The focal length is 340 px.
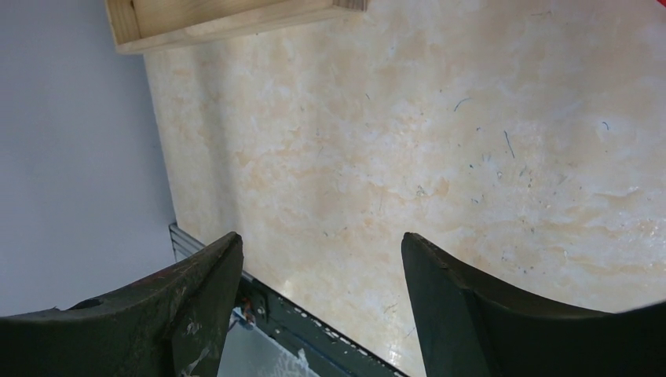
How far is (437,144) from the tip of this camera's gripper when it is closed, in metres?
0.222

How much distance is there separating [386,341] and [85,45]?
0.782m

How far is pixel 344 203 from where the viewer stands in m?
0.441

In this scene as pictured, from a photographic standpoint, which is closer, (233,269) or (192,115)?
(233,269)

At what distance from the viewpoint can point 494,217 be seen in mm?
316

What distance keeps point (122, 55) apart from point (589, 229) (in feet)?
2.815

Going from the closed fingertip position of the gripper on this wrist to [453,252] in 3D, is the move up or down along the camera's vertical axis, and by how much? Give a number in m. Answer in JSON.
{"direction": "down", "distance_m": 0.044}

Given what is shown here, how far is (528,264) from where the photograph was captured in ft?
1.010

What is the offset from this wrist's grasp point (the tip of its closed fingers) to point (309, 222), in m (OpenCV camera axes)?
(-0.030, 0.026, 0.352)

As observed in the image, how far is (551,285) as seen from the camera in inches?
11.79

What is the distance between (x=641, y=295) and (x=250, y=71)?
0.493 meters

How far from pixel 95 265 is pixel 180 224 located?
20.6cm

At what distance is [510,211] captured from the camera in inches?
12.00

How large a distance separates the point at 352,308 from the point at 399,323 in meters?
0.080

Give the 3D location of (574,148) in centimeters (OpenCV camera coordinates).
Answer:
(18.6, -3.2, 25.9)

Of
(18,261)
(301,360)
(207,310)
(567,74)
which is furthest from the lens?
(18,261)

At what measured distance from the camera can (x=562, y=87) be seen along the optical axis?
0.832 feet

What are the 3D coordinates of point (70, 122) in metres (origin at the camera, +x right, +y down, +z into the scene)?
(-0.534, -0.138, 0.682)

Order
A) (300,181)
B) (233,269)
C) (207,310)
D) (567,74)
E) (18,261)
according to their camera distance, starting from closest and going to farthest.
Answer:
(207,310) → (233,269) → (567,74) → (300,181) → (18,261)

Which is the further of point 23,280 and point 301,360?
point 23,280

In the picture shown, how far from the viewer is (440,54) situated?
306 millimetres

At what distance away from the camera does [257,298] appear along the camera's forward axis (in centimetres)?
66.1

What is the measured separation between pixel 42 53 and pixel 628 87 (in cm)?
86.5

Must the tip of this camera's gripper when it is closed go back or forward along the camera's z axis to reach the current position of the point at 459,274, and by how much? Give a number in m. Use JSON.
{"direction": "back", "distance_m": 0.053}

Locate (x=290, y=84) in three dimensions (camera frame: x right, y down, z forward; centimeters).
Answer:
(-5.5, -13.9, 44.3)

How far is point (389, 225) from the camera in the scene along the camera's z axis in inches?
15.81

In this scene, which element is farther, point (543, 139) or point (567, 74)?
point (543, 139)
